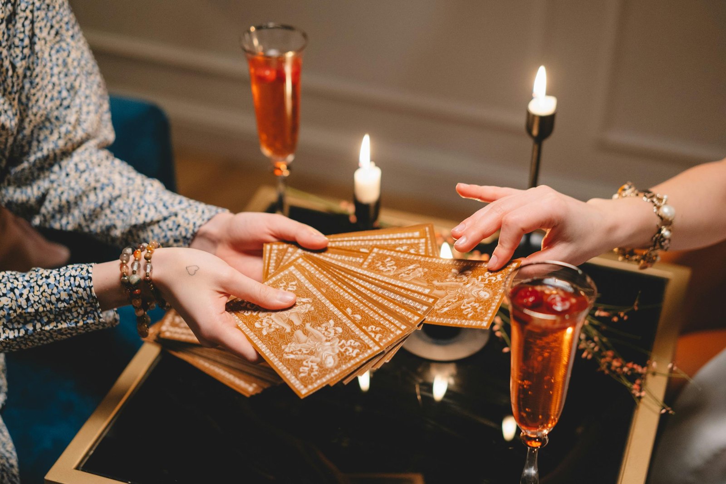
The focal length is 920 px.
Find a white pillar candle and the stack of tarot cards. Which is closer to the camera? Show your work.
White pillar candle: pixel (366, 176), depth ~ 87.0 cm
Stack of tarot cards: pixel (362, 302), depth ~ 74.1 cm
Comparison: 74.1 < 87.0
Closer to the camera: stack of tarot cards
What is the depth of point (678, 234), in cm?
83.0
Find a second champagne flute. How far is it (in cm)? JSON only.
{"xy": [277, 93], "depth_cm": 89.3}
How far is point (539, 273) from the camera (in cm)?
65.6
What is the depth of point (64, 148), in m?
0.85
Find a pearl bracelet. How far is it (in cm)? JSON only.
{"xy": [660, 232], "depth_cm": 82.3}
